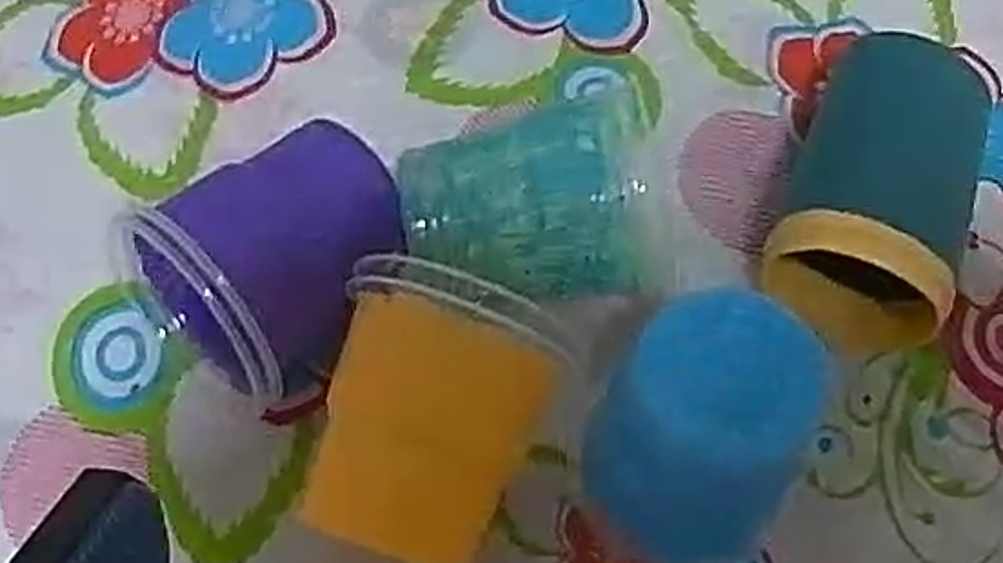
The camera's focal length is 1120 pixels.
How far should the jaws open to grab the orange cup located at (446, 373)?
Around 60mm, I'd say.

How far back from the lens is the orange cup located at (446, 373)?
Maybe 302mm.

